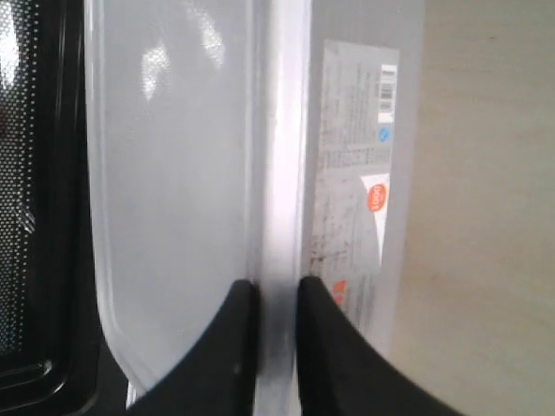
Q: how far apart pixel <58, 287> and pixel <538, 68>
Use millimeters. Roughly is fine.
A: roughly 276 millimetres
Q: depth from camera for pixel <464, 355>
Use millimeters. Roughly is fine.
A: The camera is 151 millimetres from pixel <464, 355>.
Q: What's farther from the viewpoint: pixel <358, 411> or pixel <40, 55>?
A: I'd go with pixel <40, 55>.
Q: What distance separates pixel <538, 68> from the camera? Use millimeters. Roughly is fine.
A: 131 millimetres from the camera.
Q: Depth comparison between pixel <457, 78> and pixel <58, 287>: which is farther?
A: Pixel <58, 287> is further away.
Q: Report the depth value at pixel <255, 334>. Use millimeters. Roughly is fine.
A: Maybe 111 millimetres.
